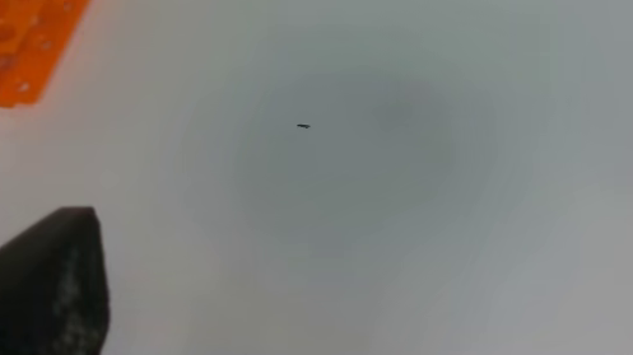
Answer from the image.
State the lateral offset of the rack at 19,9 with respect to the gripper tips. [inches] Digits only. Use signs: + is left. Answer: 8
Please tell me the depth of the rack at 19,9 as seen from the camera. [inches] Digits only. Answer: 18
